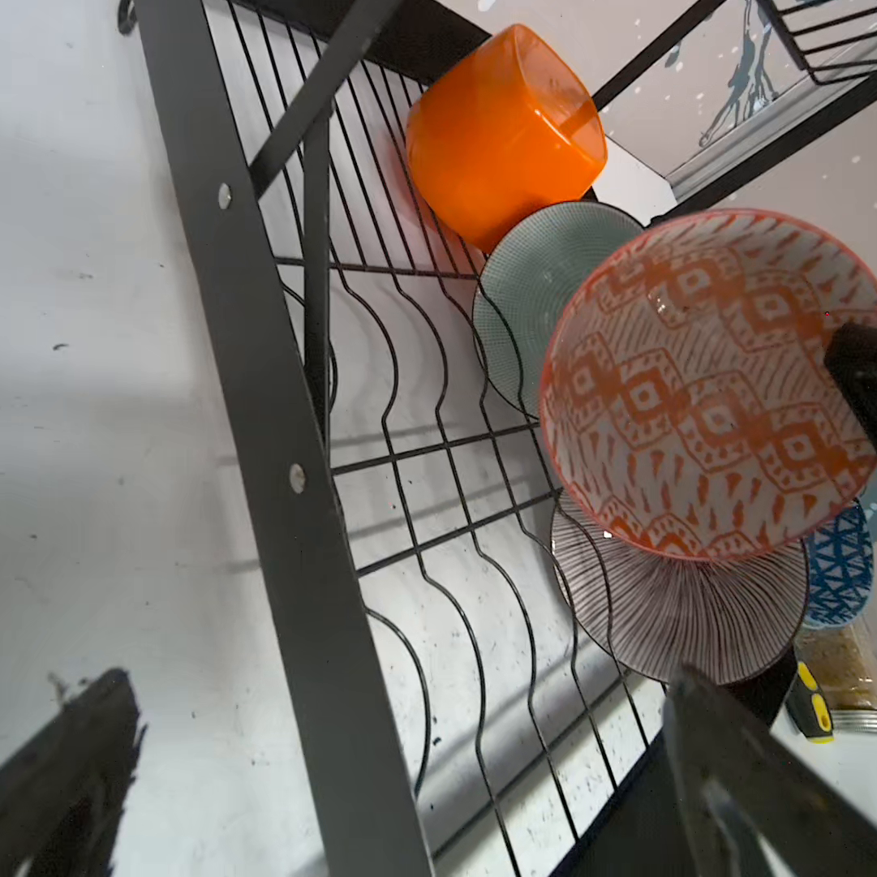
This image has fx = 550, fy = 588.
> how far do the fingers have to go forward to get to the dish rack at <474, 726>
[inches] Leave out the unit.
3.4
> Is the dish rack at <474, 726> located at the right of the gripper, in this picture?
Yes
